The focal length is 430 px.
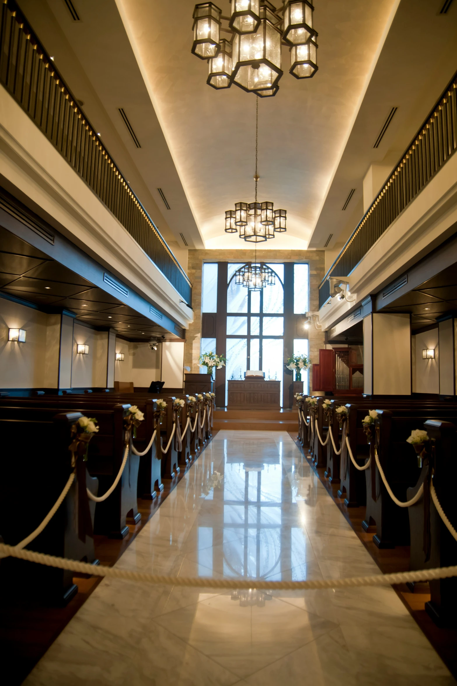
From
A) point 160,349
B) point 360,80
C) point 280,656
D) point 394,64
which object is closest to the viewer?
point 280,656

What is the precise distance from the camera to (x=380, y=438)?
130 inches

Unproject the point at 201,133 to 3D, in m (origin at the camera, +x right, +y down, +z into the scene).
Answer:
(-0.60, -4.69, 9.64)

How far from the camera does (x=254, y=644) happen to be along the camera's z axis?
2043mm

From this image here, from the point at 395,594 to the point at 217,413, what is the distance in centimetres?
1018

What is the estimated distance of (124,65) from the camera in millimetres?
6637

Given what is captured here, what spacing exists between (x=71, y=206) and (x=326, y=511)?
438 cm

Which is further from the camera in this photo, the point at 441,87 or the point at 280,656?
the point at 441,87

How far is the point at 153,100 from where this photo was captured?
7.73 metres

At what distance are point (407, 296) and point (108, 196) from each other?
201 inches

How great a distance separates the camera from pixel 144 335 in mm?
14305

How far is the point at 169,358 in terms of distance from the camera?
15.5 m

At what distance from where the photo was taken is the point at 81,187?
5.35m

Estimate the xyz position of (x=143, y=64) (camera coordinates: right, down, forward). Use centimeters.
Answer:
(-146, -479, 739)

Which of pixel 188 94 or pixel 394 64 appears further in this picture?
pixel 188 94

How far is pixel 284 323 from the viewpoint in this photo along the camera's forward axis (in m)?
16.0

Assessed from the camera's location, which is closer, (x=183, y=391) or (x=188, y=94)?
(x=188, y=94)

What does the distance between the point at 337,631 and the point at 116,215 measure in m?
6.86

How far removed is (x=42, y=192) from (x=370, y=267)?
5468mm

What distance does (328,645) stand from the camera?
2.04 meters

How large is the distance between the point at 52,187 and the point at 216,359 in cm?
1056

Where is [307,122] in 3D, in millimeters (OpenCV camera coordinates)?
(1677, -4663, 9109)

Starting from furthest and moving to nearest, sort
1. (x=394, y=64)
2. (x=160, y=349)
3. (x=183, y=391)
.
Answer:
1. (x=160, y=349)
2. (x=183, y=391)
3. (x=394, y=64)
